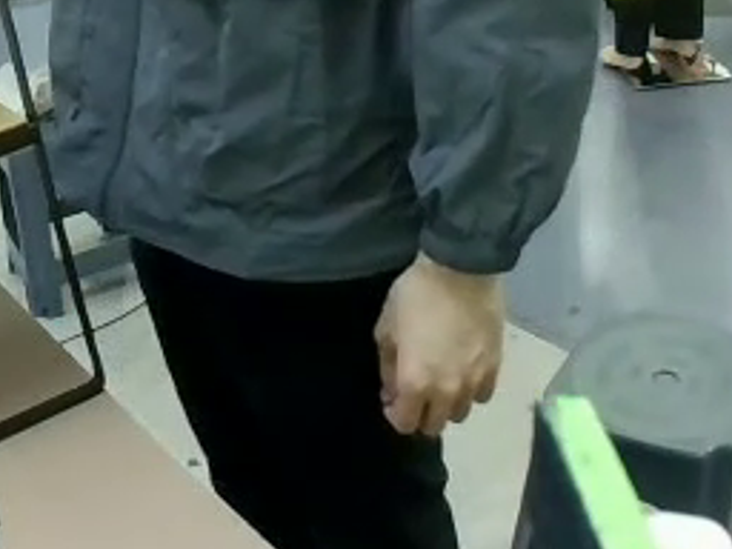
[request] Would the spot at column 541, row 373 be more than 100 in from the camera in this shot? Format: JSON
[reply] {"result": false}
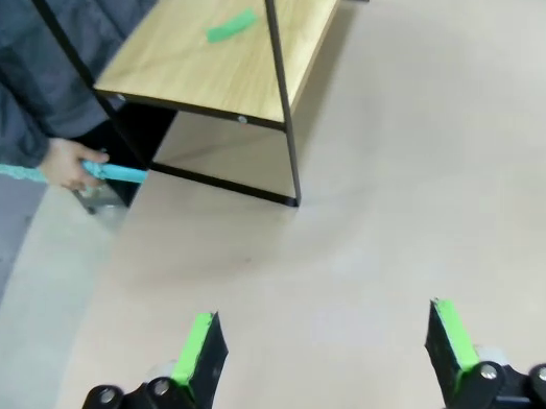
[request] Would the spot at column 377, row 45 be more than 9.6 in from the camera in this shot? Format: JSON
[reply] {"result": true}
